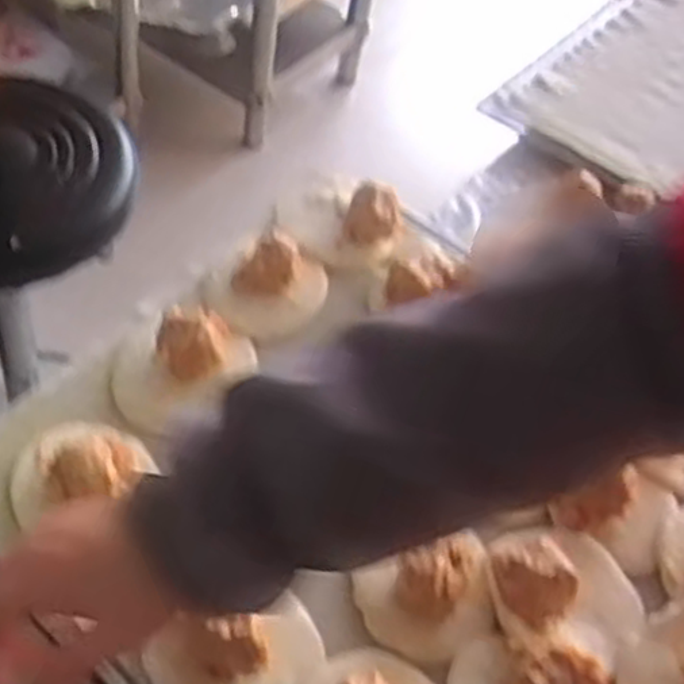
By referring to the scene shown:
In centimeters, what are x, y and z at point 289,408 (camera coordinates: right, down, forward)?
(-2.1, 2.7, 38.5)

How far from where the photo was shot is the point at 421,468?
1.257 ft

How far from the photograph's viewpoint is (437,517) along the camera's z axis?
0.401 meters

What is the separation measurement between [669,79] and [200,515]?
32.15 inches

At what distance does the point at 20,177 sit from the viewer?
1.060 metres

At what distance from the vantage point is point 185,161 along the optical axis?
210.8 centimetres

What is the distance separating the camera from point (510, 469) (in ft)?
1.281

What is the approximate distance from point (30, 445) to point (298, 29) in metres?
1.716

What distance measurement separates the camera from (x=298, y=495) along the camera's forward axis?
0.376 metres

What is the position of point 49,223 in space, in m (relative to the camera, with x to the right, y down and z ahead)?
(-0.334, -0.135, 1.075)

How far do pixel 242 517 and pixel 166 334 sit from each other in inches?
9.98

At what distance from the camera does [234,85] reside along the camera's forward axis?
6.652ft

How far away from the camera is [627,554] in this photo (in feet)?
1.905

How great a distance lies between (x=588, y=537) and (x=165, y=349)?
277mm

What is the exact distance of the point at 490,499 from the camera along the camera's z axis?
40.1 centimetres

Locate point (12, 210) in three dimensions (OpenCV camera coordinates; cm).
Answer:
(-36.7, -14.7, 104.8)

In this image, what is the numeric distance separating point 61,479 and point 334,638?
17.3 centimetres
